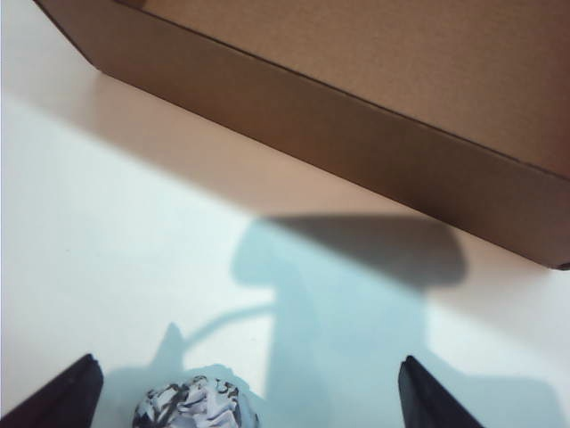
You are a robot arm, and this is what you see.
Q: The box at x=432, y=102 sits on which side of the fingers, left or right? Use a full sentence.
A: The lateral correction needed for the box at x=432, y=102 is to the right.
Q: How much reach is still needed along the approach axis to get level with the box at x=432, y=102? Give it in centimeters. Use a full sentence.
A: In the gripper's forward direction, the gap from the tips to the box at x=432, y=102 measures 9.8 cm.
